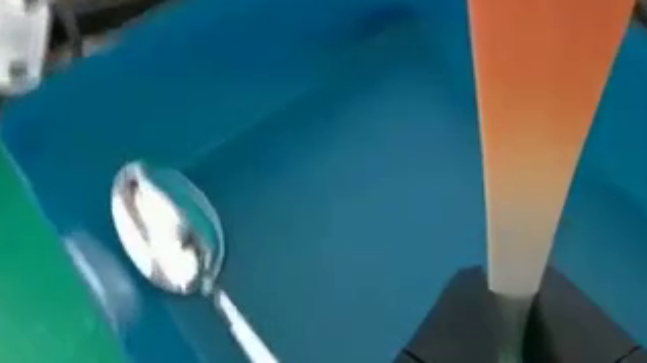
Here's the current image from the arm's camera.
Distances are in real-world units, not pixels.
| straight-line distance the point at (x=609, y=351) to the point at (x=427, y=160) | 8.6 inches. |
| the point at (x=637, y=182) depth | 9.5 inches. |
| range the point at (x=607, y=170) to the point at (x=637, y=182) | 0.6 inches. |
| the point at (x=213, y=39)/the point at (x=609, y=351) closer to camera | The point at (x=609, y=351). |
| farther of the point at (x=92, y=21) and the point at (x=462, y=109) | The point at (x=92, y=21). |
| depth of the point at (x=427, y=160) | 11.3 inches. |
